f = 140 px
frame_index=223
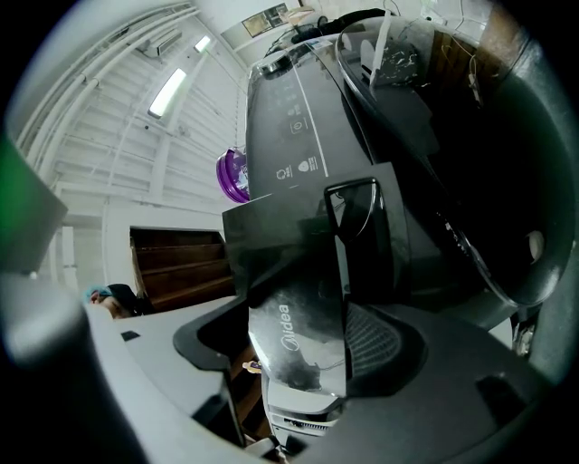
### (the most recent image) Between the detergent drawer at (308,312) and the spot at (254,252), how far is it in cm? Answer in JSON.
{"result_cm": 5.1}

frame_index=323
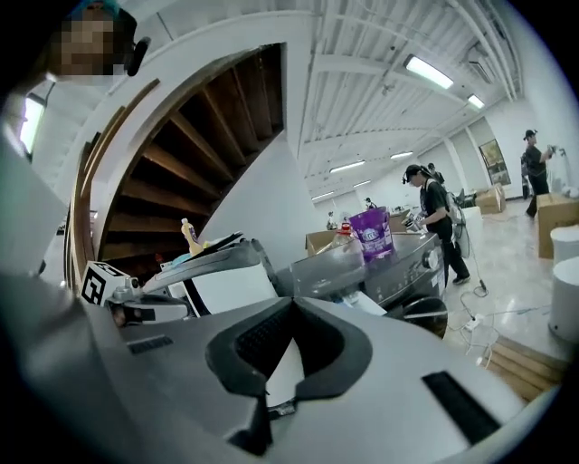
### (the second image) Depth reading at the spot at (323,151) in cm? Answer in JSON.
{"result_cm": 292.7}

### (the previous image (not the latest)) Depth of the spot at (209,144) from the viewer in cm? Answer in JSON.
{"result_cm": 208.1}

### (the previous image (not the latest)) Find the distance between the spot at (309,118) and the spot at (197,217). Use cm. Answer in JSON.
{"result_cm": 189.1}

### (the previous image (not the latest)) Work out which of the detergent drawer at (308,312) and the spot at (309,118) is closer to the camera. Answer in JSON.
{"result": "detergent drawer at (308,312)"}

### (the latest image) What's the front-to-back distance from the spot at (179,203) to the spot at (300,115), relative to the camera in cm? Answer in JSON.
{"result_cm": 28.4}

